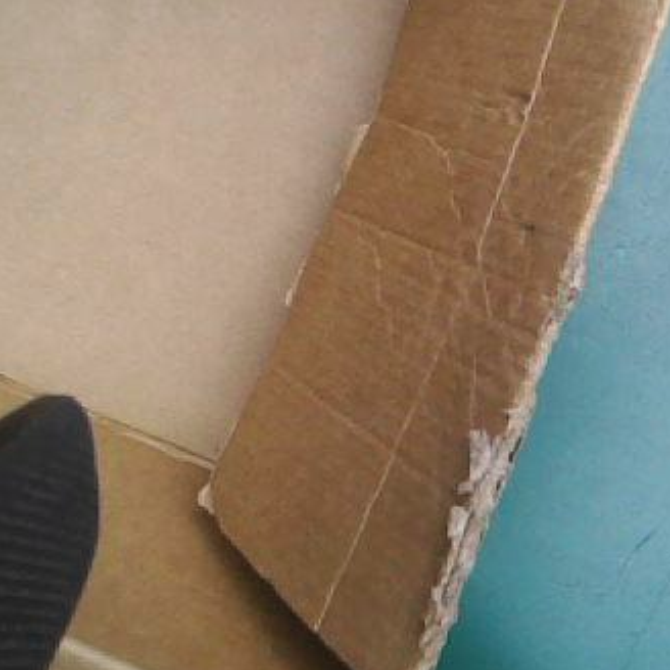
gripper advance needed to reach the box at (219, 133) (inches) = 8.4
the box lateral offset from jaws (inches; use signs: + is right) = -3.1
